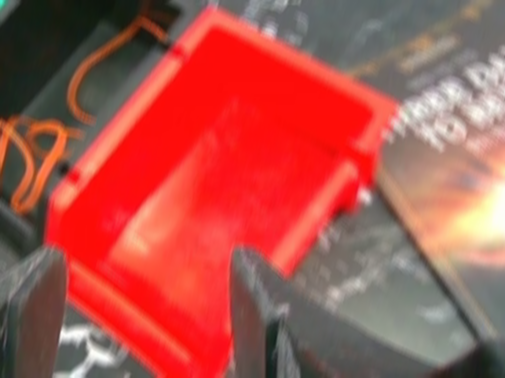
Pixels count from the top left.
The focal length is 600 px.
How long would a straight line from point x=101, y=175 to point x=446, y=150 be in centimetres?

20.1 cm

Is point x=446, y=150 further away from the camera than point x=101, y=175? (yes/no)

Yes

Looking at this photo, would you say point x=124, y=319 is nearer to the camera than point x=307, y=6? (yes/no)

Yes

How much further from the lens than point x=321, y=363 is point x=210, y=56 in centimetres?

27.8 cm

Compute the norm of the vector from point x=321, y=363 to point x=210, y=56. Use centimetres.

29.7 cm

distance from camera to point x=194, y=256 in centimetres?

36.3 cm

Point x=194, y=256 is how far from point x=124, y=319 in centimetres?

6.6 cm

